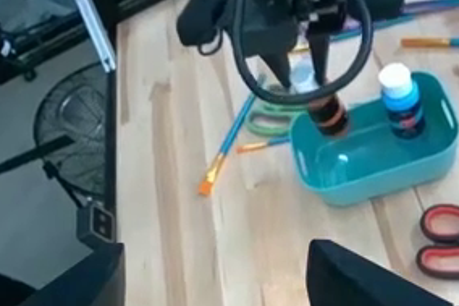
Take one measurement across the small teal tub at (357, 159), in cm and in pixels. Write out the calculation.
Physical size ≈ 15.9 cm
Edge pixels: (297, 172), (454, 115)
Apparent size = √((454 − 297)² + (172 − 115)²) = 167 px
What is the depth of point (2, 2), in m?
2.577
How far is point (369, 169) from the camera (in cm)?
56.1
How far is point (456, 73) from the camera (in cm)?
56.6
